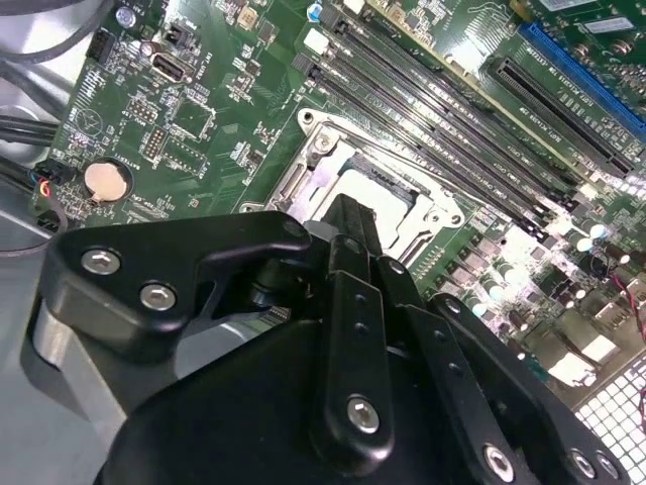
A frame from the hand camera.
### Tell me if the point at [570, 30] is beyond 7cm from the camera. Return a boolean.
True

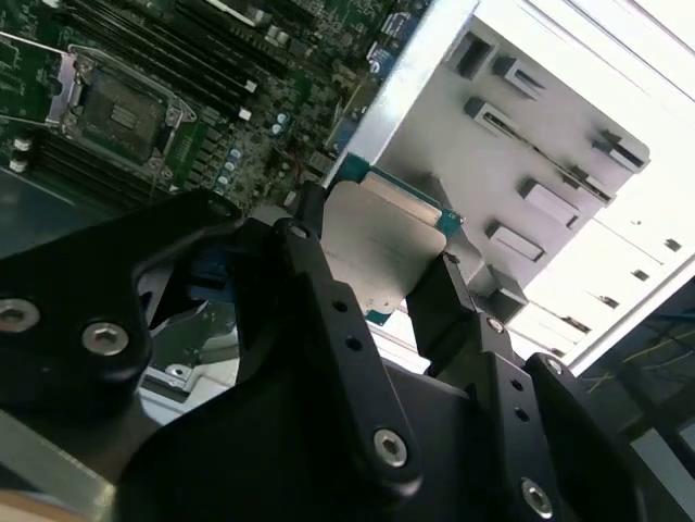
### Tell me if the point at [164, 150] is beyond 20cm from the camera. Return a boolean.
True

